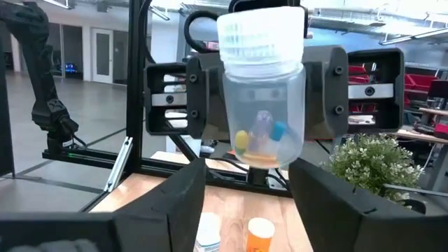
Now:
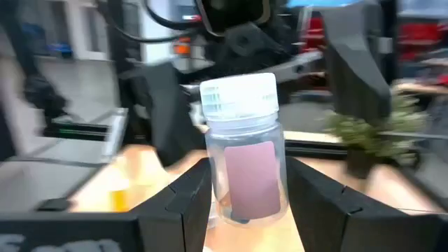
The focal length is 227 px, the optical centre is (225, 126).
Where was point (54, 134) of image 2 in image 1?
[59, 157]
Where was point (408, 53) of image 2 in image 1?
[403, 99]
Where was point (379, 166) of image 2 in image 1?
hidden
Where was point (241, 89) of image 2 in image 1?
moved
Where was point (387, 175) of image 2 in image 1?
hidden
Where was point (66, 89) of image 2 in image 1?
[71, 109]
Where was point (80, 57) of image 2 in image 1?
[87, 78]
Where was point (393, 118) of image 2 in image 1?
[395, 169]
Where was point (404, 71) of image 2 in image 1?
[401, 116]
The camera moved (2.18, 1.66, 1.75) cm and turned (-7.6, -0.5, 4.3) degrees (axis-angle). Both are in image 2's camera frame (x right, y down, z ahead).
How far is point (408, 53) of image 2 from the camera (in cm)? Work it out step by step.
Match in image 1: (403, 99)
Lens distortion: small
With the camera's turn undone = (403, 99) rotated by (7.6, 0.5, -4.3) degrees = (408, 53)
Disparity in x = 408 - 408 = 0 px, too small to triangulate
Estimated depth ~ 351.8 cm
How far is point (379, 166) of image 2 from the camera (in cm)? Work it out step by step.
Match in image 1: hidden, so can't triangulate
Estimated depth ~ 59.5 cm
